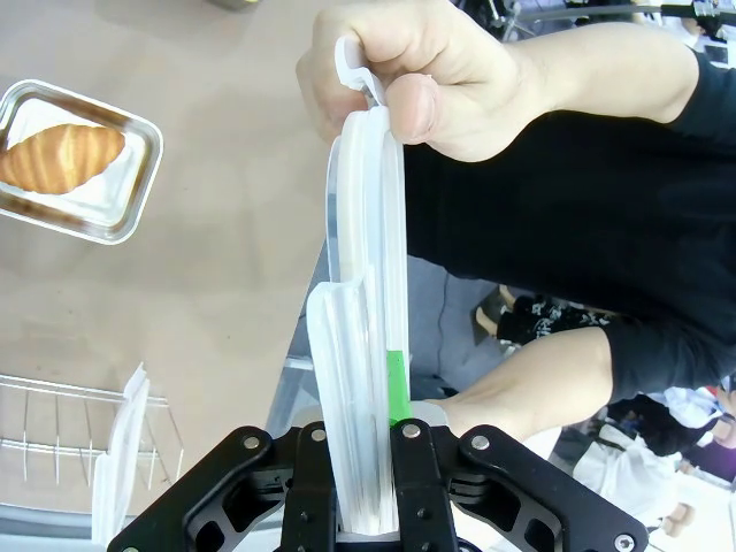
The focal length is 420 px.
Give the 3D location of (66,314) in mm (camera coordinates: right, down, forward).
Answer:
(-338, 33, 383)

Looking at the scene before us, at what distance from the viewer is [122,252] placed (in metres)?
0.411

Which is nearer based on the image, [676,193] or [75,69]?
[75,69]

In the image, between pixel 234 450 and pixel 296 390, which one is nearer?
pixel 234 450

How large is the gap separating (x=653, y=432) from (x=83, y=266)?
7.616 feet

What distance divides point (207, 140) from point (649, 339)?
1.795 ft

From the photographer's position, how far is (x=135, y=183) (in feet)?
1.306

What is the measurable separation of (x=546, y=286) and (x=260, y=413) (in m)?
0.449

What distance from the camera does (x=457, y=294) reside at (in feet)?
7.375

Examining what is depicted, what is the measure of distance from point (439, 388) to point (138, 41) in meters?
2.074

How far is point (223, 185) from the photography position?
0.465m

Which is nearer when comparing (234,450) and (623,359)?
(234,450)

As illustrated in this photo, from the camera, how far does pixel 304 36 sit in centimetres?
46.5

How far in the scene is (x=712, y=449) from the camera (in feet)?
9.265

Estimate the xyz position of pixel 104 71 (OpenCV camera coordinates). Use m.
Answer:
(-0.279, -0.226, 0.339)

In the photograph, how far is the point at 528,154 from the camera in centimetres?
50.4

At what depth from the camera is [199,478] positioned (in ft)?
0.274

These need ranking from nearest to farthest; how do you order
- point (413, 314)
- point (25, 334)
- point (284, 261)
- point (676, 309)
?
point (25, 334) < point (676, 309) < point (284, 261) < point (413, 314)

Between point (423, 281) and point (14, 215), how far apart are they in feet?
6.083

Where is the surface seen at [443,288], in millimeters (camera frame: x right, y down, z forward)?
(394, 16, 2157)

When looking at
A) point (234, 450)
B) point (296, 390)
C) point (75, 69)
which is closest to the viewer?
point (234, 450)

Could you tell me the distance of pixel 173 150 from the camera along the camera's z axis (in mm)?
416

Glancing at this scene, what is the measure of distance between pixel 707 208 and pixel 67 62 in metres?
0.710
